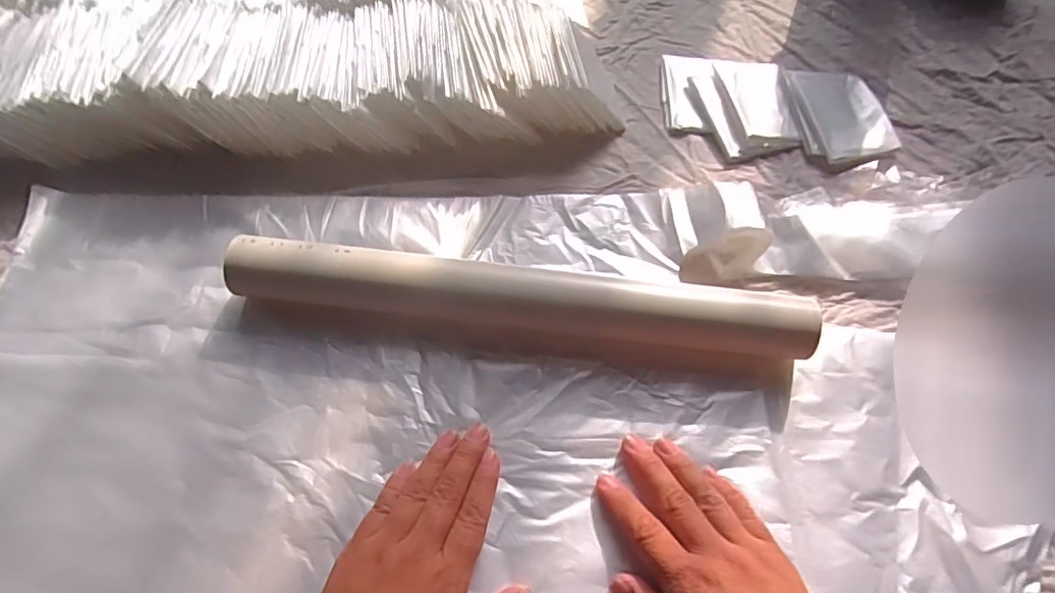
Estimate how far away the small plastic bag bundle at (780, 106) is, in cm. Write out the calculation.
Endpoints: (661, 103), (892, 126)
Physical size ≈ 18.9 cm
Apparent size = sqrt((892 - 661)^2 + (126 - 103)^2) = 232 px
Focal length ≈ 570 px
Distance = focal length * physical size / apparent size = 570 * 18.9 / 232 = 46.4 cm
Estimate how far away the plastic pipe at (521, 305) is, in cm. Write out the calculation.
Endpoints: (223, 264), (822, 332)
Physical size ≈ 37.9 cm
Apparent size = sqrt((822 - 223)^2 + (332 - 264)^2) = 603 px
Distance = focal length * physical size / apparent size = 570 * 37.9 / 603 = 35.8 cm
